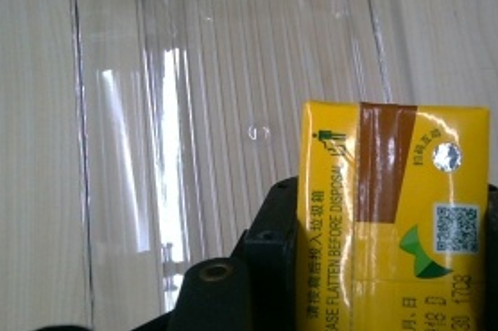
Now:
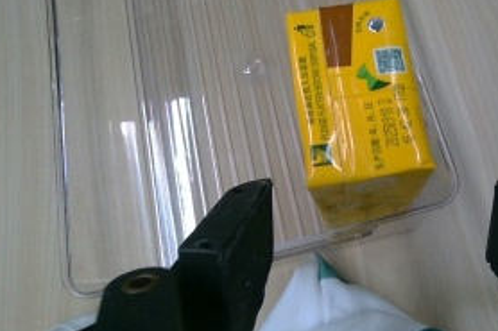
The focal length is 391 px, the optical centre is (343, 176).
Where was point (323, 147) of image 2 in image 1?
moved
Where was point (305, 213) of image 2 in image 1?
hidden
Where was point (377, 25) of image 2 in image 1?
moved
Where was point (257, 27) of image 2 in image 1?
[266, 89]
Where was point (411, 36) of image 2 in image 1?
hidden
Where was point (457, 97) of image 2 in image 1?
hidden
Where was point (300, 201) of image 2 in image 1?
hidden
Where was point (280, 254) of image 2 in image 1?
hidden
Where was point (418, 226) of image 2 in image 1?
hidden
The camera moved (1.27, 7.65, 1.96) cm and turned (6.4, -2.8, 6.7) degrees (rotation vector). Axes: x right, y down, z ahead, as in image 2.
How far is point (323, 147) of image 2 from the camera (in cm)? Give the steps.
In image 1: it moved, so can't triangulate
Depth ≈ 11.9 cm
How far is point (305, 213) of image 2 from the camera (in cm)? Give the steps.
In image 1: hidden, so can't triangulate
Depth ≈ 23.0 cm
